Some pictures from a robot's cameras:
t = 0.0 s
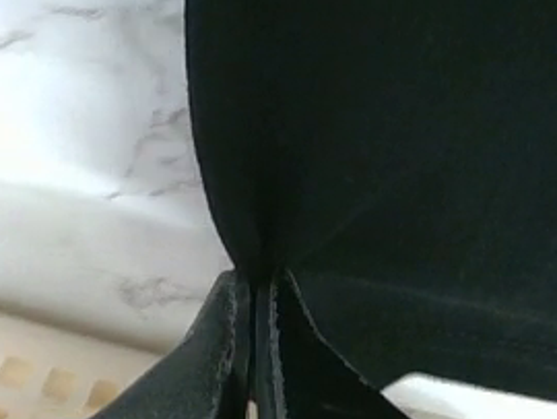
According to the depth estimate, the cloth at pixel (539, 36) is 11.2 cm from the camera.
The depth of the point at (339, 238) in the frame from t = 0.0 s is 14.6 cm.
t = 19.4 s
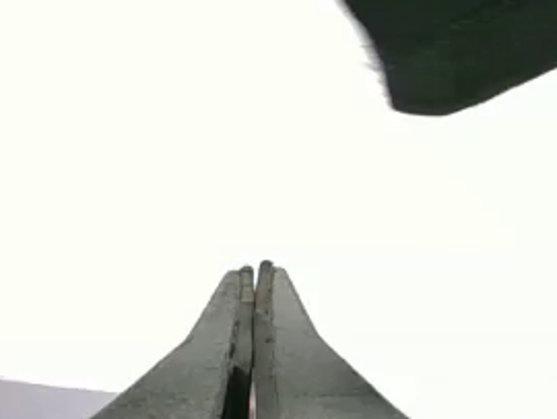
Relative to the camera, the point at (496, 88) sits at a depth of 19.4 cm.
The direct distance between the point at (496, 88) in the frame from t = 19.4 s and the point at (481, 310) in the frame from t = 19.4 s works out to 11.5 cm.
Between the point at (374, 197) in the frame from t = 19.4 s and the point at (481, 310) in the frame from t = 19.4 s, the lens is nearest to the point at (374, 197) in the frame from t = 19.4 s.
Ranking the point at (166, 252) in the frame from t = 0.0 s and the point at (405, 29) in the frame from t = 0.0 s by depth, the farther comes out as the point at (166, 252) in the frame from t = 0.0 s.
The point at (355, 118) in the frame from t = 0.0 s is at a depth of 12.6 cm.
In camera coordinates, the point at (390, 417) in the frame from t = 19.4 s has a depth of 8.0 cm.
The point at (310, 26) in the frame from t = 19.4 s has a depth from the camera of 19.0 cm.
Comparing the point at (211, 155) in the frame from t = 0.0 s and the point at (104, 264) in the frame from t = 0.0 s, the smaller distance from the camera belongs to the point at (211, 155) in the frame from t = 0.0 s.
